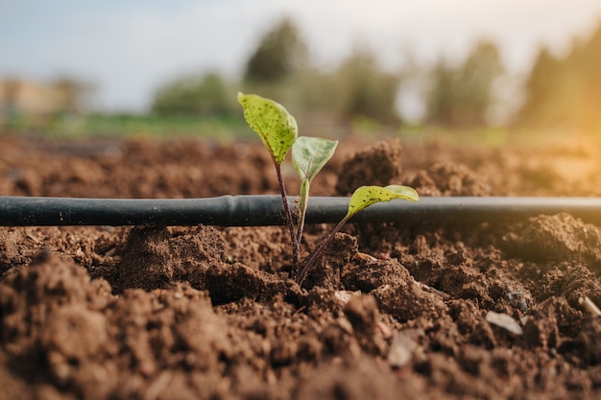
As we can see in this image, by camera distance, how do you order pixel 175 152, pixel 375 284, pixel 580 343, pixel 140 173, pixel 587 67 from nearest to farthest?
1. pixel 580 343
2. pixel 375 284
3. pixel 140 173
4. pixel 175 152
5. pixel 587 67

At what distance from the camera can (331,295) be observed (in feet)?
4.01

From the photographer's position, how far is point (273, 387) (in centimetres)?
90

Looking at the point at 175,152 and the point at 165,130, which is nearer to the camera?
the point at 175,152

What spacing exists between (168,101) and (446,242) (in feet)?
181

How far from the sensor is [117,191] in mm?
3734

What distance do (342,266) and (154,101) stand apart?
59267 millimetres

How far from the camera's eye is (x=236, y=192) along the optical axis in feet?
12.1

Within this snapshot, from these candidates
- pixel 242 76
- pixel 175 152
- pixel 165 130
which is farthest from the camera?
pixel 242 76

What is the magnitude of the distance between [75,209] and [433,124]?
25637 millimetres

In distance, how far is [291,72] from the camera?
1617 inches

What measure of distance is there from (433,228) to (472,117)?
36.1 m

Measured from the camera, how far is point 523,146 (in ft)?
30.5

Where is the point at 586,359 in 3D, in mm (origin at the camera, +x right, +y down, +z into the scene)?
(694, 387, 1099)

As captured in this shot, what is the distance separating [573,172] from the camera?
3490mm

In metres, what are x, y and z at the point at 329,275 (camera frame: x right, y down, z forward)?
(0.09, 0.24, 1.44)

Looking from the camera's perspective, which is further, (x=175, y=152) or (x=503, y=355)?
(x=175, y=152)

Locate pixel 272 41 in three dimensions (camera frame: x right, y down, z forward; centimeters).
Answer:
(-260, -1452, 4144)

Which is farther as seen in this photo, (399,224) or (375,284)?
(399,224)

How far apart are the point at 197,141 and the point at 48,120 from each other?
389 inches

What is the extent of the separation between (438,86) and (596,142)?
29300 mm

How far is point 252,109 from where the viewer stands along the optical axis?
1210 millimetres

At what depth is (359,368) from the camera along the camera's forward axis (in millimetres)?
893
